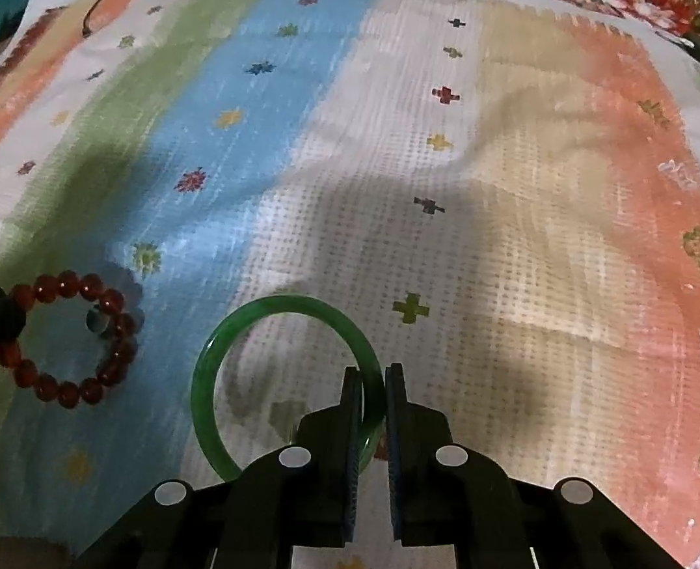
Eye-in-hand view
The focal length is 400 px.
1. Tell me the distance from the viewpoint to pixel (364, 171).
It's 0.214 m away.
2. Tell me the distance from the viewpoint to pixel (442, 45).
It's 0.278 m away.
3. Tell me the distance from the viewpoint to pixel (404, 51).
It's 0.274 m away.
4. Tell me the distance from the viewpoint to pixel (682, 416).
It's 0.143 m away.
